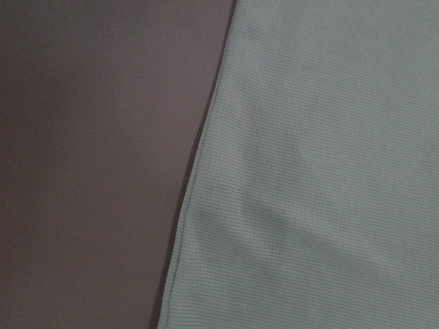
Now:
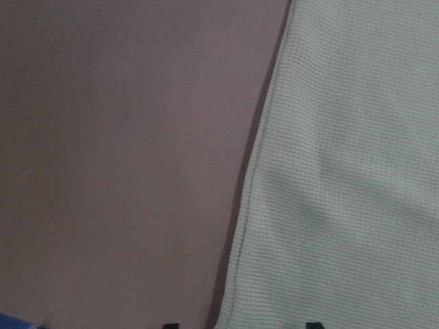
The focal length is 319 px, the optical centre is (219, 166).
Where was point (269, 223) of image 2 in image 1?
[200, 254]
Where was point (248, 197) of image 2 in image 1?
[182, 232]
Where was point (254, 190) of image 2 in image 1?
[187, 225]
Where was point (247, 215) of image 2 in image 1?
[180, 247]
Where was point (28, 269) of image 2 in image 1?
out of view
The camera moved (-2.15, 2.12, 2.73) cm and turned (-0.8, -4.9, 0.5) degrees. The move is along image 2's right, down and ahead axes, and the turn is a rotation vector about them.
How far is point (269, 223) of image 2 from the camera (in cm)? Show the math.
Match in image 1: (200, 254)
Lens distortion: small
Without the rotation = (200, 254) rotated by (0.8, 4.9, -0.5) degrees = (228, 249)
Parallax in x = 228 - 269 = -41 px
Pixels from centre = 228 - 219 = 9 px
Depth = (focal length * move right - pixels from centre * move ahead) / parallax = (319 * (-2.15) - 9 * 2.73) / (-41) = (-685.85 - 24.57) / (-41) = -710.42 / (-41) = 17.3 cm
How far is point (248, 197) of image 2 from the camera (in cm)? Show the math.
Match in image 1: (182, 232)
Lens distortion: small
Without the rotation = (182, 232) rotated by (0.8, 4.9, -0.5) degrees = (210, 227)
Parallax in x = 210 - 248 = -38 px
Pixels from centre = 210 - 219 = -9 px
Depth = (focal length * move right - pixels from centre * move ahead) / parallax = (319 * (-2.15) - (-9) * 2.73) / (-38) = (-685.85 - (-24.57)) / (-38) = -661.28 / (-38) = 17.4 cm
